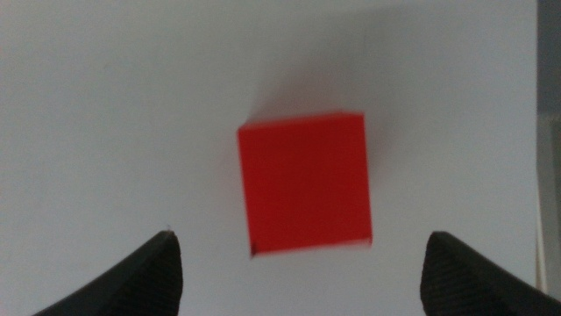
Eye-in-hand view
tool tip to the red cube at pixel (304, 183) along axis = 4.2 cm.
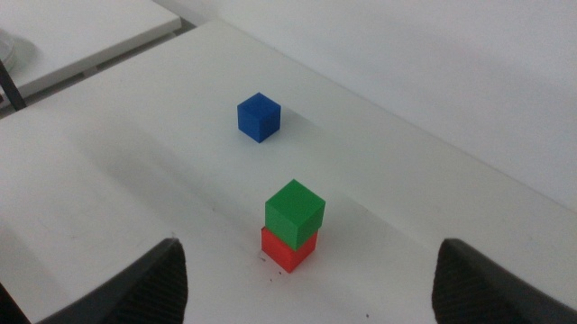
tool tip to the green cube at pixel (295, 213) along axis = 30.7 cm.
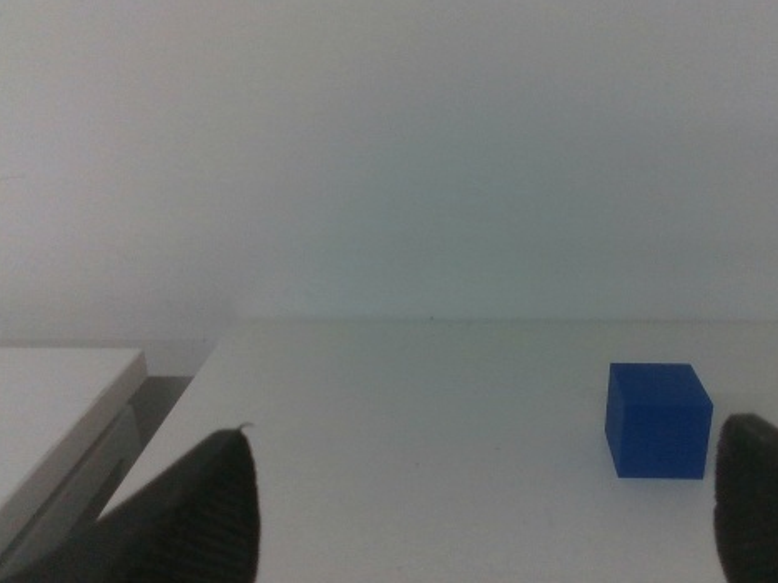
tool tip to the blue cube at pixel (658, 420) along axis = 27.8 cm.
